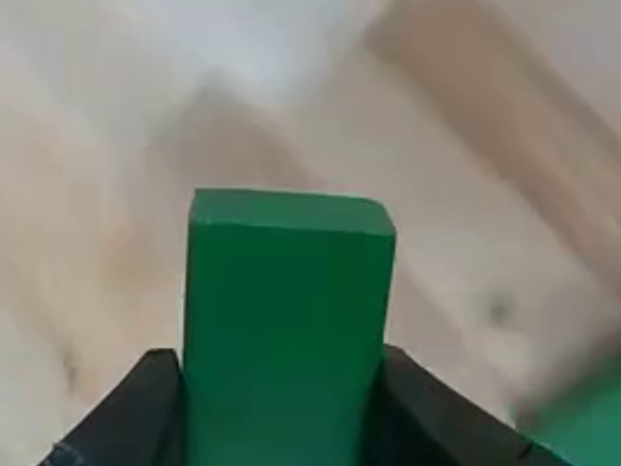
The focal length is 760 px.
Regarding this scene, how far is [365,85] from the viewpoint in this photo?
18.6 centimetres

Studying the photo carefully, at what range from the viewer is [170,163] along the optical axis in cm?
19.7

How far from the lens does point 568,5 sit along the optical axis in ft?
0.58

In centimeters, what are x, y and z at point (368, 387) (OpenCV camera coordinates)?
(0.7, 1.9, 9.4)

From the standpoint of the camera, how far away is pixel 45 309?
0.21m

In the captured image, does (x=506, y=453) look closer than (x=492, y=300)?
Yes

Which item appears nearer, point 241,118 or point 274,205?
point 274,205

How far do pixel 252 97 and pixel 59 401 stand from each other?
4.17 inches

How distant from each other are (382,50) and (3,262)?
0.12 m

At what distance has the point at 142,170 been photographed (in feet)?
0.65

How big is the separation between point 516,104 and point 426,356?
65mm

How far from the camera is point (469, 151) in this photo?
187mm

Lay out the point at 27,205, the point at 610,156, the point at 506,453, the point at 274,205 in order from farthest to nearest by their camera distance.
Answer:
the point at 27,205 → the point at 610,156 → the point at 274,205 → the point at 506,453

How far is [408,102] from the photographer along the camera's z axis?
186 millimetres

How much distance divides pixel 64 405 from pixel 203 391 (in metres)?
0.14

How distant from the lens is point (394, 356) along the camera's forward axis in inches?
4.06

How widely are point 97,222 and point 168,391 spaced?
4.92 inches

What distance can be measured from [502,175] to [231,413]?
0.11 meters

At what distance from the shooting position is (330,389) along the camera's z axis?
9.6cm

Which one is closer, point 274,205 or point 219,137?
point 274,205

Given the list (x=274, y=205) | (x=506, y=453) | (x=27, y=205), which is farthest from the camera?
(x=27, y=205)

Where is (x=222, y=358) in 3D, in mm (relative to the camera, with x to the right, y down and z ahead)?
(-11, 15, 93)

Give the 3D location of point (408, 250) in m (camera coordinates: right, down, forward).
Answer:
(0.023, 0.005, 0.195)
